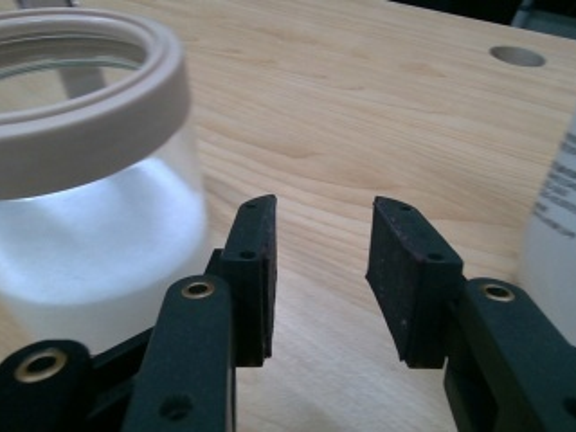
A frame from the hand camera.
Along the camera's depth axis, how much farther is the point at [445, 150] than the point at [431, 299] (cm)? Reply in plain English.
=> Relative to the point at [431, 299], the point at [445, 150] is further back by 16.4 cm.
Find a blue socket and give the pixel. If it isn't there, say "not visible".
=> not visible
